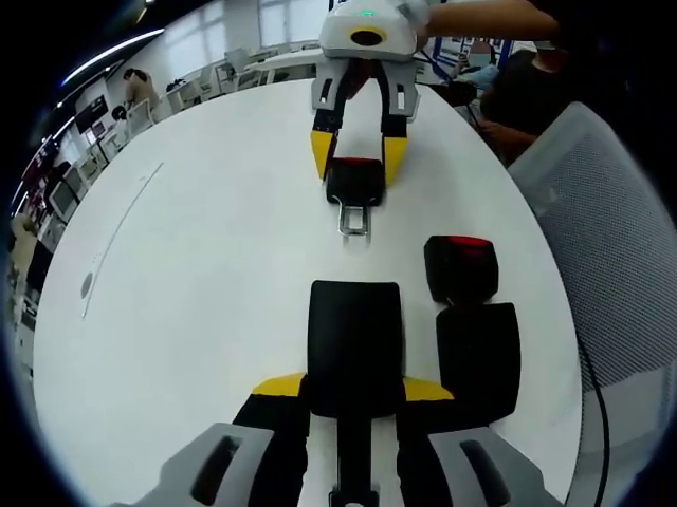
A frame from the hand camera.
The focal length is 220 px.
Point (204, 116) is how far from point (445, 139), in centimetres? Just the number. 53.2
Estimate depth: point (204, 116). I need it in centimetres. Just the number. 36.1
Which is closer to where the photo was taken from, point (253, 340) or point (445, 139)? point (253, 340)
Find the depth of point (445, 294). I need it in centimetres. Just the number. 13.9
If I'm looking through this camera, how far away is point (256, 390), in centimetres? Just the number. 8.5
